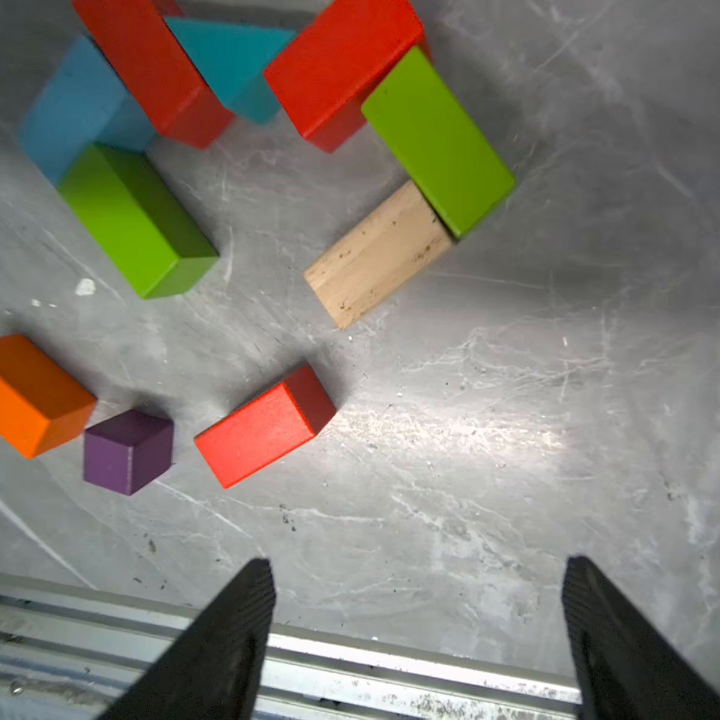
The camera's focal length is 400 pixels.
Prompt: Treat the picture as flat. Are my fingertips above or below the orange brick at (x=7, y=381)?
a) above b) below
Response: b

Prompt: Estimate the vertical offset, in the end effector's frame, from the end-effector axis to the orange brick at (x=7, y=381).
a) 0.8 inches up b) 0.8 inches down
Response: b

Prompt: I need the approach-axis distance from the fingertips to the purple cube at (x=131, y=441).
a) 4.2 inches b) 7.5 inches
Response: a

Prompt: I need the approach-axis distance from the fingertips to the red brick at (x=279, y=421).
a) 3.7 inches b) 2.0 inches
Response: a

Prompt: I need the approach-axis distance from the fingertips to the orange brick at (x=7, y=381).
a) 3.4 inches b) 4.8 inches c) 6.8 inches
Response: b

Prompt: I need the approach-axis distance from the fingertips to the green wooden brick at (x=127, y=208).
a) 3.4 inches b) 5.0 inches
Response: b

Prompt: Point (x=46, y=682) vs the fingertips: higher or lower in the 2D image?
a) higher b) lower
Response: b

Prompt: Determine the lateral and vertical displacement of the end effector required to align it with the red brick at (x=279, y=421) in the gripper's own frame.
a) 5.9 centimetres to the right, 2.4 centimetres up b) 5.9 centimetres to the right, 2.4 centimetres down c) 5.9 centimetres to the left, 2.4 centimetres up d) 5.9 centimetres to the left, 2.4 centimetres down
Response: d

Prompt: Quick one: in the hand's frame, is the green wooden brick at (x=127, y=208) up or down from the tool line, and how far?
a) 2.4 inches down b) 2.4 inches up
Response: b

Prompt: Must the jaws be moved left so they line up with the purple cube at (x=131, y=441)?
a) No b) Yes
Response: b

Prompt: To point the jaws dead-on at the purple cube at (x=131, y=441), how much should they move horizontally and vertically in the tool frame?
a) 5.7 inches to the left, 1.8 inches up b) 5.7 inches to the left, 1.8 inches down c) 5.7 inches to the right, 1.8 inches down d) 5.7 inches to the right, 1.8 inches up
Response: b

